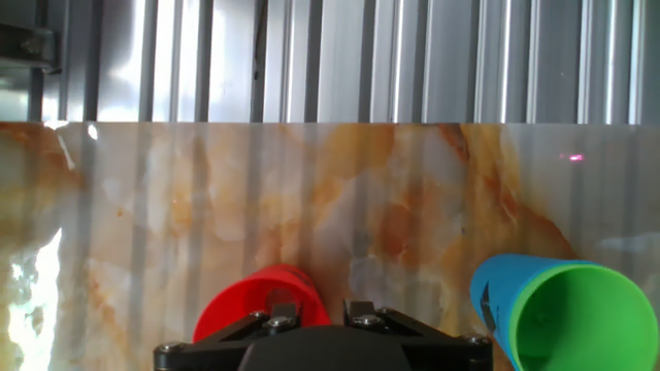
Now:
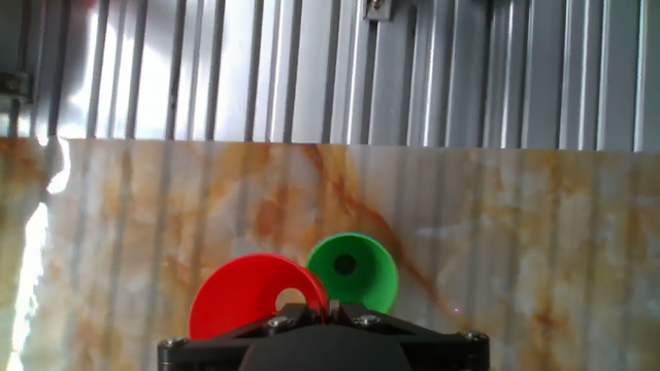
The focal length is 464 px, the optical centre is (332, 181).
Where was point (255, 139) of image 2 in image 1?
[373, 118]
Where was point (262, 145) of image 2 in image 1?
[383, 127]
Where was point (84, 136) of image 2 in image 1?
[136, 119]
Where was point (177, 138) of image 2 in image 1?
[267, 120]
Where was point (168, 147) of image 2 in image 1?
[255, 133]
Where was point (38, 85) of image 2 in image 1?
[68, 46]
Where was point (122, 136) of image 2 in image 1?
[190, 118]
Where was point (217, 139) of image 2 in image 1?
[321, 120]
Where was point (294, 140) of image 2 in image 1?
[427, 117]
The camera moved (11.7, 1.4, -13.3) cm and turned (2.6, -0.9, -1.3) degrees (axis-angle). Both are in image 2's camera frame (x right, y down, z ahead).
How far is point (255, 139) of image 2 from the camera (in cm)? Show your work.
In image 1: (373, 118)
Lens distortion: small
Without the rotation = (373, 118) rotated by (-2.6, 0.9, 1.3) degrees = (381, 140)
Shift in x = 381 - 255 = 126 px
Pixels from centre = 381 - 332 = 49 px
Depth = (focal length × move right - pixels from centre × move ahead) / shift = (464 × 11.7 - 49 × (-13.3)) / 126 = (5428.8 - (-651.7)) / 126 = 6080.5 / 126 = 48.3 cm
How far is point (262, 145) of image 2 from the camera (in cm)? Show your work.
In image 1: (383, 127)
Lens distortion: small
Without the rotation = (383, 127) rotated by (-2.6, 0.9, 1.3) degrees = (391, 149)
Shift in x = 391 - 262 = 129 px
Pixels from centre = 391 - 332 = 59 px
Depth = (focal length × move right - pixels from centre × move ahead) / shift = (464 × 11.7 - 59 × (-13.3)) / 129 = (5428.8 - (-784.7)) / 129 = 6213.5 / 129 = 48.2 cm
